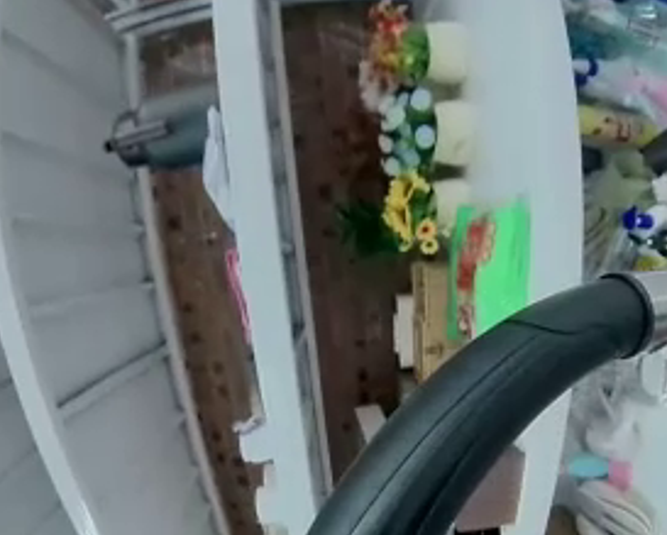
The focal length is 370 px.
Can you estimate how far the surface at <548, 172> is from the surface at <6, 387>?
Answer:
around 51.7 inches
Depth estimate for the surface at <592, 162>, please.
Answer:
around 30.8 inches
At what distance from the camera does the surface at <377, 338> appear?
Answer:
around 44.5 inches
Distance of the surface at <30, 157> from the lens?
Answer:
around 23.6 inches
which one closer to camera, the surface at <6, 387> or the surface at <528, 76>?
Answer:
the surface at <528, 76>
